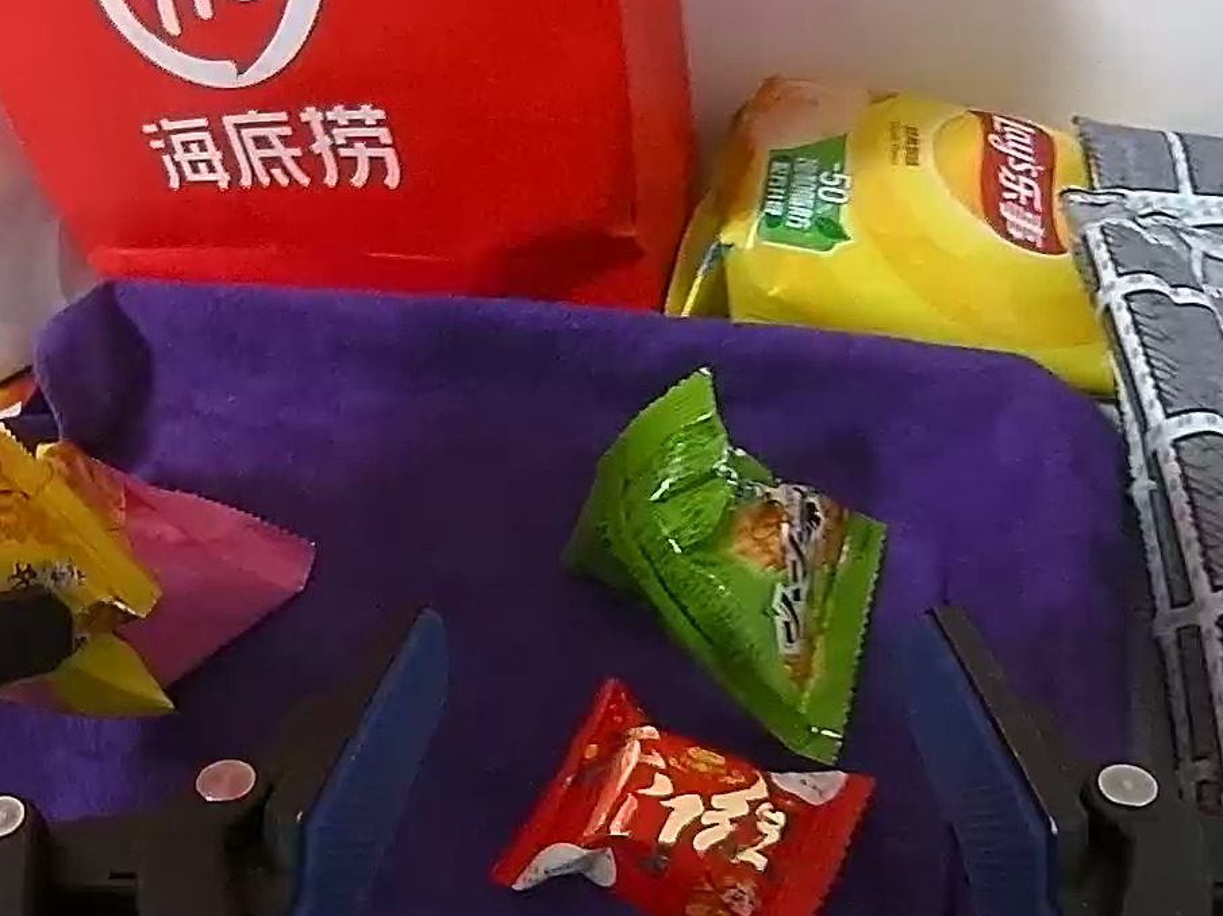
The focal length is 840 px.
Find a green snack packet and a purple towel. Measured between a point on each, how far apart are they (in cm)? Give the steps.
Green snack packet: at (753, 570), depth ≈ 17.8 cm
Purple towel: at (430, 437), depth ≈ 24.8 cm
Gap across the image ≈ 9.5 cm
Depth gap = 24.8 - 17.8 = 7.0 cm
Distance = √(gap across the image² + depth gap²) = √(9.5² + 7.0²) = 11.8 cm
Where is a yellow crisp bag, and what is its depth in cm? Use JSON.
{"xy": [850, 211], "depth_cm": 24.1}
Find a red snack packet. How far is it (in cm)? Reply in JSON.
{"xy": [730, 851], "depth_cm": 15.2}
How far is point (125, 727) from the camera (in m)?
0.187
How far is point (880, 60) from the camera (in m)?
0.291
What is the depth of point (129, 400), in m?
0.258
